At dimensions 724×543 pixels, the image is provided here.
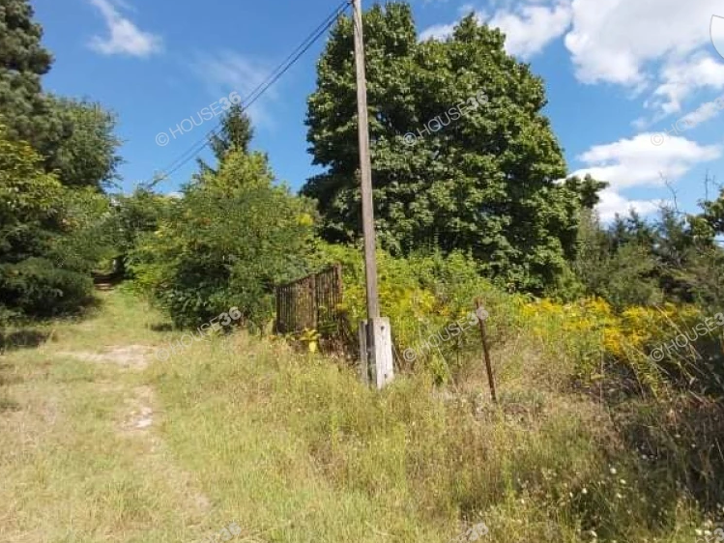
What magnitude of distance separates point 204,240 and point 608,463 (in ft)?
37.1

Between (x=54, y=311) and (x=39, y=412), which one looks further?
(x=54, y=311)

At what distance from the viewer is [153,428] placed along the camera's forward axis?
19.7 feet

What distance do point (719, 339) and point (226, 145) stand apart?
83.1ft

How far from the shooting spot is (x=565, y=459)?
3.31 m

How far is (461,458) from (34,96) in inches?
758

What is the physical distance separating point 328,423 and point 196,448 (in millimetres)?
1303

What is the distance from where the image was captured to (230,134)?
2595cm

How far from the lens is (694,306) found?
3703 mm

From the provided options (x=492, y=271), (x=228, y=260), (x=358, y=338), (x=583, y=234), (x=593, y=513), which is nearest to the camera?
(x=593, y=513)

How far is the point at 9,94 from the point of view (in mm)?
15622

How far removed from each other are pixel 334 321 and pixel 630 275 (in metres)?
14.1

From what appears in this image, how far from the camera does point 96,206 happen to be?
18190mm

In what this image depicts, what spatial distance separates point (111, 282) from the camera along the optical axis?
21.6 meters

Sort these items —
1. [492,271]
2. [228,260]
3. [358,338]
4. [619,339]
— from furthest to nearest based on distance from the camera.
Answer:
[492,271] → [228,260] → [358,338] → [619,339]

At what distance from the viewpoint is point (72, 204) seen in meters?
13.7

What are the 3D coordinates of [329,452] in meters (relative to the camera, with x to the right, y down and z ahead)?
(-0.29, 1.68, 4.67)

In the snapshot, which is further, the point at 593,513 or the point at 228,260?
the point at 228,260

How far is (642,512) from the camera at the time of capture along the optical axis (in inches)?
107

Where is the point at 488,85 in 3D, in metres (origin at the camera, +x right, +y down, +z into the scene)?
(4.34, -6.36, 15.83)

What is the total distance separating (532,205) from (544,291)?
10.2 feet

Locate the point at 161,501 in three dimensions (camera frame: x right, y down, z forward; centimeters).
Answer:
(-153, 177, 400)

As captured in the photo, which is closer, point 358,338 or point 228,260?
point 358,338
